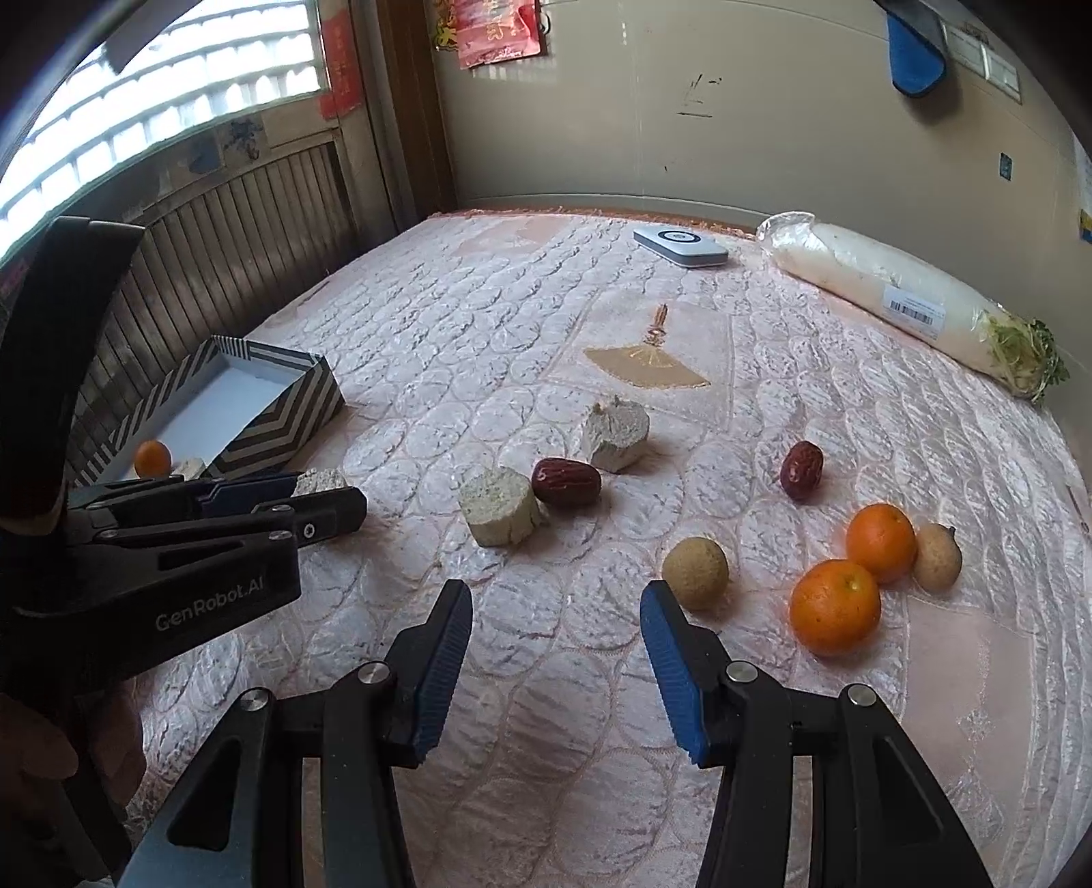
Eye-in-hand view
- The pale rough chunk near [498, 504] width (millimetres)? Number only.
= 27
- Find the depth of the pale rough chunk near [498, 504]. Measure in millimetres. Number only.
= 157
